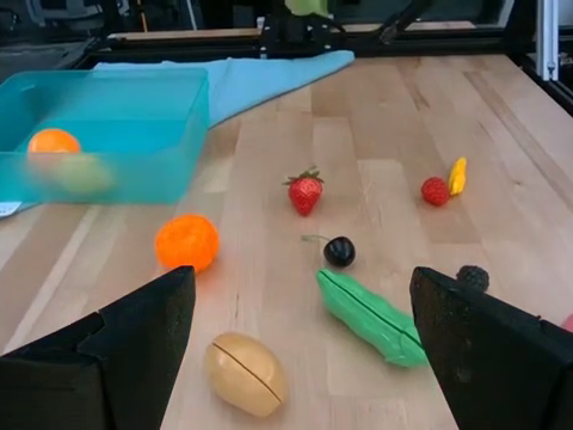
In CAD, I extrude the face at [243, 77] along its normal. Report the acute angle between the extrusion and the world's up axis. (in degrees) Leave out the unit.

1

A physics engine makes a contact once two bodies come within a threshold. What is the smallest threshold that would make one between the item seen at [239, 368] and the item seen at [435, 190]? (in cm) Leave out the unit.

22.4

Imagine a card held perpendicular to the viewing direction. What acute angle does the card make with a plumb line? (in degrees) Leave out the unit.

42

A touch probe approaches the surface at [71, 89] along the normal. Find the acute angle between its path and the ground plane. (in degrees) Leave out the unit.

9

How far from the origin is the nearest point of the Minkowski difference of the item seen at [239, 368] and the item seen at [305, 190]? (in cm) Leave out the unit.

15.2

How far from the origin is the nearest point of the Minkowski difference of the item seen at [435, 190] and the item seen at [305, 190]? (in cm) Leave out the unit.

9.6

